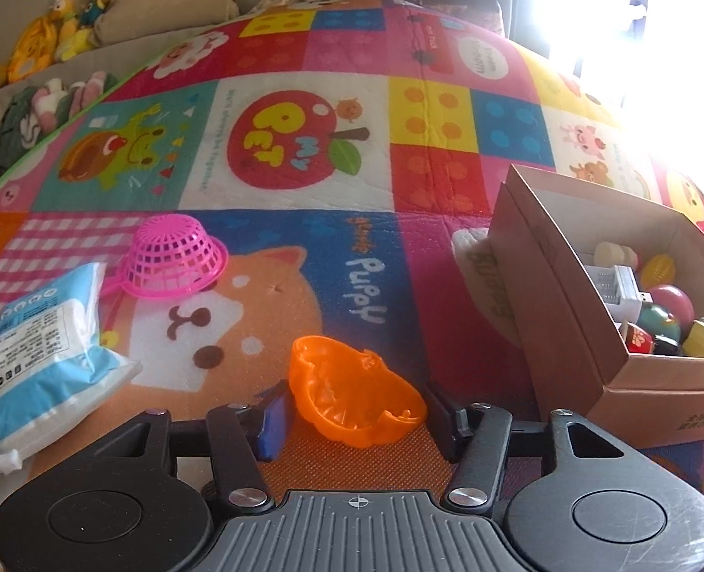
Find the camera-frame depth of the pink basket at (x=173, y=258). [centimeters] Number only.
21.4
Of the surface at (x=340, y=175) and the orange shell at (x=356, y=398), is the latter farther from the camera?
no
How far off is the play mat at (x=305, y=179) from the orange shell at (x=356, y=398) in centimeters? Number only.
25.5
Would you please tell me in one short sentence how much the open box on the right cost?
I'm sorry, but I can't tell the box's price from the photo.
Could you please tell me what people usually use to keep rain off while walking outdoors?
An umbrella or a raincoat.
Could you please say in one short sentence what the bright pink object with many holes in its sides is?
It is a small plastic toy basket, lying upside down.
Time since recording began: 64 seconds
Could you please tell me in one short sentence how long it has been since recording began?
It has been 64 seconds since recording began.
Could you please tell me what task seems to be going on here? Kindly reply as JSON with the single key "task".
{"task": "handling an orange plastic piece with the gripper"}
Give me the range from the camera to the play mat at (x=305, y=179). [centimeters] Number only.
34.1
